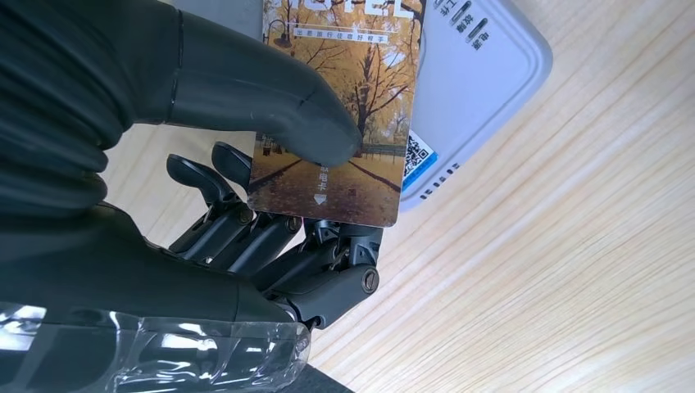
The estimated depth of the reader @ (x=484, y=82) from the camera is 15.0 centimetres.
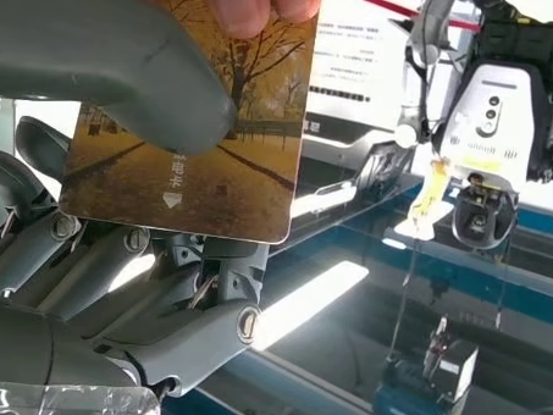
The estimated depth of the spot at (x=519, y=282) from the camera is 398.5 centimetres.
